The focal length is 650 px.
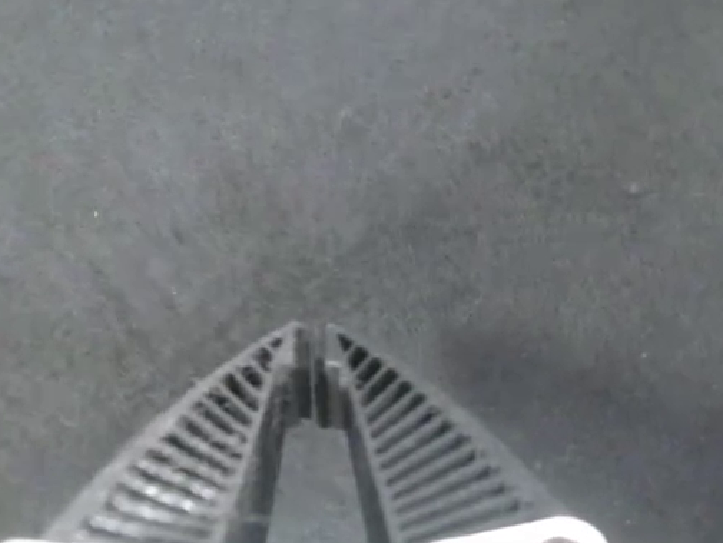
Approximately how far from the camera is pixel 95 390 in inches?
6.59

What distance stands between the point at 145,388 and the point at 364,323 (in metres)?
0.058

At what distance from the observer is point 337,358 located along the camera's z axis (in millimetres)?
121

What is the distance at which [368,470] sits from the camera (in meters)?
0.097

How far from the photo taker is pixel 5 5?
0.620 ft

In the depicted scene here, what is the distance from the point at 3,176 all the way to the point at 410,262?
0.116 meters

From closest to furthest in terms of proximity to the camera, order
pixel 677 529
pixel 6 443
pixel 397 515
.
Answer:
pixel 397 515, pixel 677 529, pixel 6 443

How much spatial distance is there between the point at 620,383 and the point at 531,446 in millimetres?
25

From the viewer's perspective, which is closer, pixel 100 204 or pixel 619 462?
pixel 619 462

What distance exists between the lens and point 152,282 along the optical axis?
6.67 inches

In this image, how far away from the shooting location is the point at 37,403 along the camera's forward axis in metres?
0.169

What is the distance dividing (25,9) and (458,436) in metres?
0.175

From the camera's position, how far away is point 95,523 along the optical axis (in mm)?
82

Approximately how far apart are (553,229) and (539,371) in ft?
0.111

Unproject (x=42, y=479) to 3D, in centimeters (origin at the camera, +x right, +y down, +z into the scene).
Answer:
(-8.1, 5.2, 16.6)

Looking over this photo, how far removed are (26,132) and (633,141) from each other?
0.528ft

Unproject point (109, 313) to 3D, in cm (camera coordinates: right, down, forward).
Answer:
(-6.6, 1.1, 17.0)

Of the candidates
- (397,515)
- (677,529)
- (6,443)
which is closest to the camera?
(397,515)

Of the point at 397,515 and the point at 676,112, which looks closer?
the point at 397,515

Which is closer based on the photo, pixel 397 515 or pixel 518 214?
pixel 397 515

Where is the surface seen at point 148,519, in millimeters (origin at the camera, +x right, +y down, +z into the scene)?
(-27, 32, 84)

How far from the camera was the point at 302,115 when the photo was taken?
0.557 feet

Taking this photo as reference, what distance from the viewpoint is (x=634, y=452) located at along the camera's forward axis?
0.482 feet
